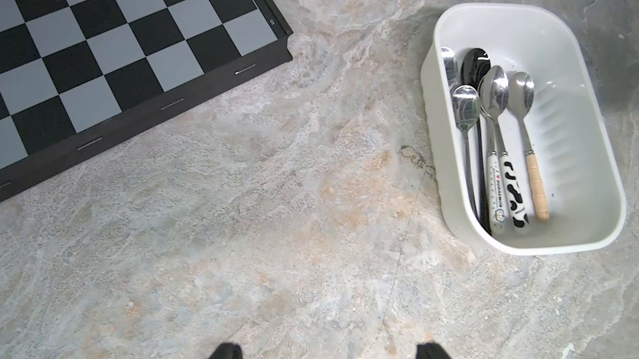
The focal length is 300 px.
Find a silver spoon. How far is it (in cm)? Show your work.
Position in the image: (521, 86)
Edge pixels: (518, 72), (534, 206)
Span in the image = sqrt((534 - 518)**2 + (206 - 72)**2) = 135 px
Physical span ~ 15.2 cm
Depth = focal length * physical span / span in the image = 300 * 15.2 / 135 = 33.8 cm
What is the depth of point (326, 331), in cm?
28.6
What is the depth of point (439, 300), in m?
0.304
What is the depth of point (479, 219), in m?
0.329
